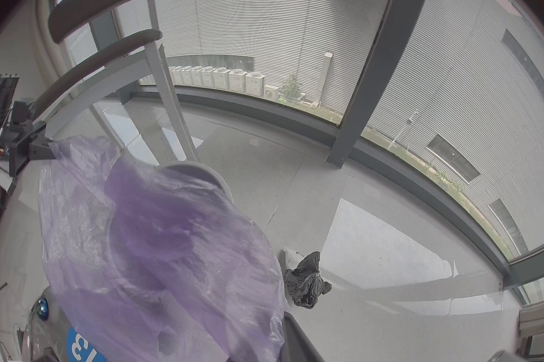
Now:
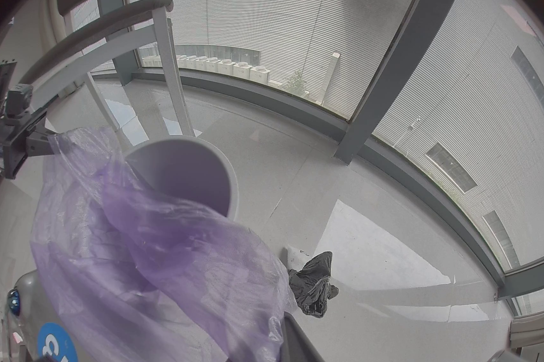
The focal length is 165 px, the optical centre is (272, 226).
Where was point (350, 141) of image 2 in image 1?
[340, 146]
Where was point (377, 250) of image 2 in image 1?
[372, 248]
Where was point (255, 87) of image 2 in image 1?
[247, 101]
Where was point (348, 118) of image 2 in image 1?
[338, 122]
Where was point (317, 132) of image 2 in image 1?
[309, 139]
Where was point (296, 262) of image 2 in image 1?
[292, 262]
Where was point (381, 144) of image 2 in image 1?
[372, 145]
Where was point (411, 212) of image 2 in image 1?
[405, 209]
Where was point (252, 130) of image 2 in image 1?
[248, 143]
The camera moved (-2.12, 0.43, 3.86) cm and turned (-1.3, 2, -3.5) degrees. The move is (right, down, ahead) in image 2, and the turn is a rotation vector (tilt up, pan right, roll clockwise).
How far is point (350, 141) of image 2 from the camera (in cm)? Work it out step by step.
In image 1: (340, 146)
Lens distortion: too large to triangulate
Estimated depth ≈ 45.8 cm
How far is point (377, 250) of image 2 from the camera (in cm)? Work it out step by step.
In image 1: (372, 248)
Lens distortion: too large to triangulate
Estimated depth ≈ 43.3 cm
